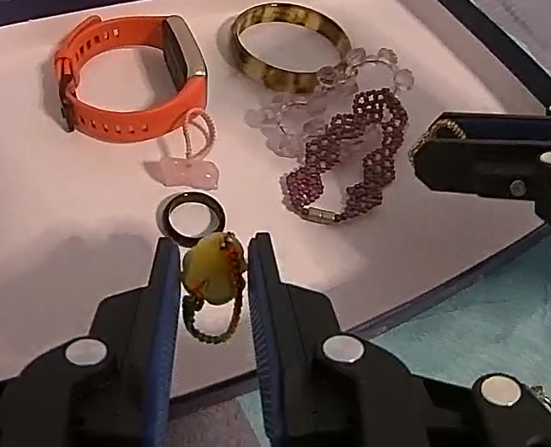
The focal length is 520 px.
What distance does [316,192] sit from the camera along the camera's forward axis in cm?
20.0

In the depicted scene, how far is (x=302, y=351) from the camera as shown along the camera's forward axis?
0.088 meters

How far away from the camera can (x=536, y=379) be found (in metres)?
0.173

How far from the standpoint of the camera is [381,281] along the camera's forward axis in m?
0.186

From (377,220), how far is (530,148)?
0.228 feet

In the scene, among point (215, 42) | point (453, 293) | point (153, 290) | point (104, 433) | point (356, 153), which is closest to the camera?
point (104, 433)

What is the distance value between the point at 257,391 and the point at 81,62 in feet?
0.521

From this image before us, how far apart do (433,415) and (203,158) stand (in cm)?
14.5

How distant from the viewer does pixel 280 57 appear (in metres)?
0.243

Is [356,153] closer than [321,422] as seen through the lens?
No

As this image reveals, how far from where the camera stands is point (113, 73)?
21.7cm

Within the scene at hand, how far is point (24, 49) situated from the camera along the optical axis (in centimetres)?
21.1

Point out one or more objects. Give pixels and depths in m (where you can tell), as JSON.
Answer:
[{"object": "black ring", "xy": [193, 218]}, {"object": "tortoiseshell bangle", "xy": [290, 45]}, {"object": "purple woven bracelet", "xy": [345, 158]}, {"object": "small pink charm", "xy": [185, 167], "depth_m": 0.193}, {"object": "yellow bead pendant", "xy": [210, 270], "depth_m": 0.127}, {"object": "clear bead bracelet", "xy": [341, 91]}]

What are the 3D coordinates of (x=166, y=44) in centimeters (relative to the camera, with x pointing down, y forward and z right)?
(-7.8, 21.3, -4.7)

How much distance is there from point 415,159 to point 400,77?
0.065 meters

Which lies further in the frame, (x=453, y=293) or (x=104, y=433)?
(x=453, y=293)

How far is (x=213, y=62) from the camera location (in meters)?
0.232

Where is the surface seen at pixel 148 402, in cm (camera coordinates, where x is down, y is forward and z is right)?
(2.9, 7.7, -1.9)
